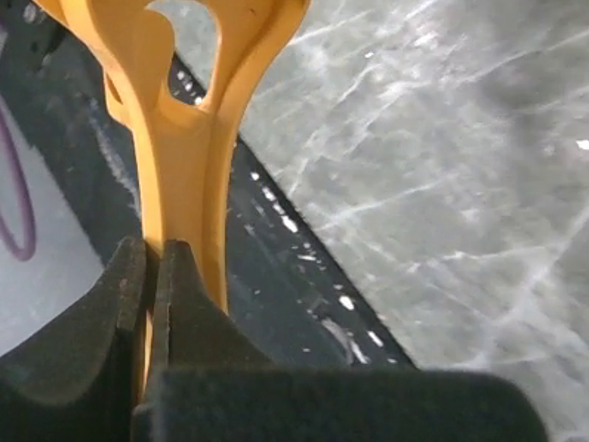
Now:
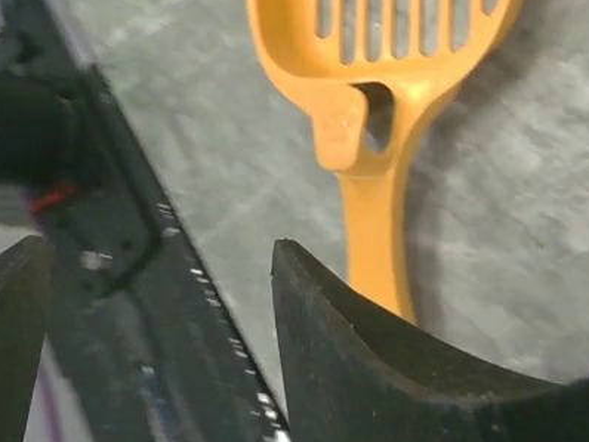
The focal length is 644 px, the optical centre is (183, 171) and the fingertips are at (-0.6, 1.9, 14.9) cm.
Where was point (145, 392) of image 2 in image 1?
[93, 120]
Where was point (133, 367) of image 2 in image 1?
[81, 103]
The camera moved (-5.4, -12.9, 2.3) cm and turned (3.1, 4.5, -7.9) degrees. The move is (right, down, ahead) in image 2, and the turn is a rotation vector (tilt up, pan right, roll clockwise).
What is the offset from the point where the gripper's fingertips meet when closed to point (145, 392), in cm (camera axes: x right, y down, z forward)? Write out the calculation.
Match in image 1: (93, 120)
Lens distortion: small
Without the rotation = (93, 120) rotated by (-3.1, -4.5, 7.9) degrees = (47, 139)
Parallax in y = 139 - 392 = -253 px
Pixels from centre = 139 - 171 = -32 px
Depth = (focal length * move down - pixels from centre * move ahead) / parallax = (644 * (-12.9) - (-32) * 2.3) / (-253) = (-8307.6 - (-73.6)) / (-253) = -8234 / (-253) = 32.5 cm
Right of the camera = (x - centre x) * depth / focal length = (145 - 183) * 32.5 / 644 = -1.9 cm
Down from the camera = (y - centre y) * depth / focal length = (392 - 171) * 32.5 / 644 = 11.2 cm
From the fingertips = (right, down, depth) - fingertips = (-1.9, 11.2, 32.5) - (-0.6, 1.9, 14.9) = (-1.3, 9.3, 17.6) cm
Between the fingers? no
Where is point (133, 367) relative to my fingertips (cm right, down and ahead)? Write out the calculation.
Match in image 1: (81, 103)
Lens distortion: small
Without the rotation = (81, 103) rotated by (-3.1, -4.5, 7.9) degrees = (37, 120)
Parallax in y = 120 - 367 = -247 px
Pixels from centre = 120 - 171 = -51 px
Depth = (focal length * move down - pixels from centre * move ahead) / parallax = (644 * (-12.9) - (-51) * 2.3) / (-247) = (-8307.6 - (-117.3)) / (-247) = -8190.3 / (-247) = 33.2 cm
Right of the camera = (x - centre x) * depth / focal length = (133 - 183) * 33.2 / 644 = -2.6 cm
Down from the camera = (y - centre y) * depth / focal length = (367 - 171) * 33.2 / 644 = 10.1 cm
From the fingertips = (right, down, depth) - fingertips = (-2.6, 10.1, 33.2) - (-0.6, 1.9, 14.9) = (-2.0, 8.2, 18.3) cm
Between the fingers? no
